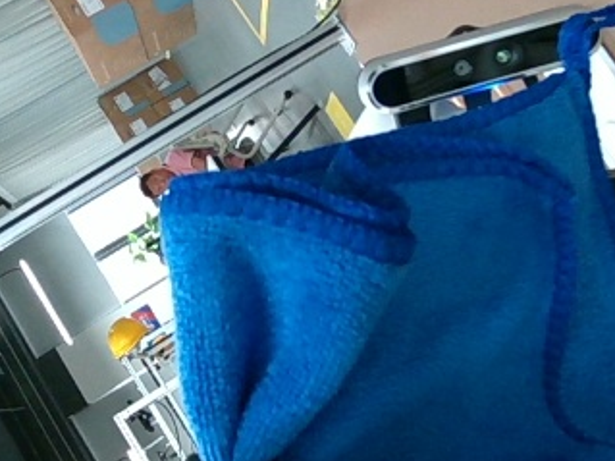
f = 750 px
### Say how far pixel [230, 230] is from pixel [544, 170].
A. 82 mm
B. 169 mm
A.

### What distance is pixel [577, 429] from the camera at?
A. 173 mm
B. 100 mm
A.

### Is pixel [546, 271] set back farther from the camera than pixel [230, 230]?
A. No
B. Yes
B.

### What's the distance to pixel [143, 151] from the camera position?
A. 1371 mm
B. 793 mm
C. 459 mm
A.

